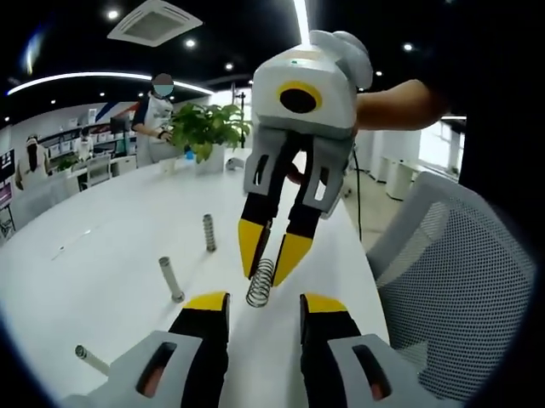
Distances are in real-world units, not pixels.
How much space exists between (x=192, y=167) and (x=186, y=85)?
4743 millimetres

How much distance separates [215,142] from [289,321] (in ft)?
2.313

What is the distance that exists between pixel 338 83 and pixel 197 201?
1.417 ft

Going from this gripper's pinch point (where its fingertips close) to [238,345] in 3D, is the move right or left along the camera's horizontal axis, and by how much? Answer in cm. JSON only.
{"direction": "left", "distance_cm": 3.2}

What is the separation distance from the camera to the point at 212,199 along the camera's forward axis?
456 millimetres

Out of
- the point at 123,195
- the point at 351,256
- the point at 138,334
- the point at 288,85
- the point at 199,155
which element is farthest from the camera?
the point at 199,155

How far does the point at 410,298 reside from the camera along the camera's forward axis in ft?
0.521

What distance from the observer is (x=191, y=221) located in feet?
1.112

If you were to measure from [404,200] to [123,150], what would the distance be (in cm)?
437.0

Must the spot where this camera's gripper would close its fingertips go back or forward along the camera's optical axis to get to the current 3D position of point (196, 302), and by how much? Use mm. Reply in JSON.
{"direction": "back", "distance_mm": 26}

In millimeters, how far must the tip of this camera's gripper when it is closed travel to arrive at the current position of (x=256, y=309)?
70

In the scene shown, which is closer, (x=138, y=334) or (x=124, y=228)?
(x=138, y=334)

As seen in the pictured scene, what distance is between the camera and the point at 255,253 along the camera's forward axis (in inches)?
5.38

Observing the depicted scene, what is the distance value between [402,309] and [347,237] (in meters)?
0.165

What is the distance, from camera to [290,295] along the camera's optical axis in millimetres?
187

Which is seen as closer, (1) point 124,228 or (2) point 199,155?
(1) point 124,228

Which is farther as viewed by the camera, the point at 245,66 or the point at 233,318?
the point at 245,66

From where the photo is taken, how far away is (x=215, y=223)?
1.112ft

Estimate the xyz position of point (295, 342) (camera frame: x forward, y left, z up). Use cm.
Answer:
(13.1, -2.3, -12.1)

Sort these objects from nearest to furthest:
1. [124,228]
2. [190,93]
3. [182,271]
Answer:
[182,271] < [124,228] < [190,93]

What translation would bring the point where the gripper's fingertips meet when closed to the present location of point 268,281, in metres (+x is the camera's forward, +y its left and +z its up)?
(0.021, 0.004, 0.002)

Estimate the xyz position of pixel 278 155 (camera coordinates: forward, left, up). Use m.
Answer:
(0.141, -0.007, 0.045)

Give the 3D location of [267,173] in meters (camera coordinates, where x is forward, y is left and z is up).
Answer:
(0.141, 0.001, 0.029)

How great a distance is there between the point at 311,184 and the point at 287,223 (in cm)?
21.8

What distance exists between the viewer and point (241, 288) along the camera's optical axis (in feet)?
0.638

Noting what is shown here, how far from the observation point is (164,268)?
0.481 ft

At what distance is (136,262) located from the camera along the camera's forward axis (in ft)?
0.692
